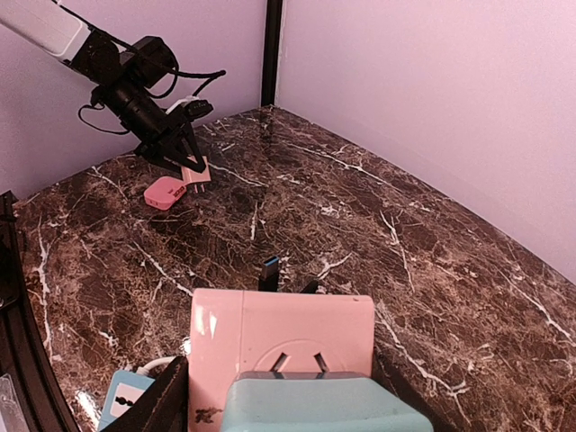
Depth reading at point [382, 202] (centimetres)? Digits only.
53.1

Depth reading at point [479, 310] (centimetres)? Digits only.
36.7

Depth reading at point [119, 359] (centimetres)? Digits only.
28.3

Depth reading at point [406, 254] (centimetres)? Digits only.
44.2

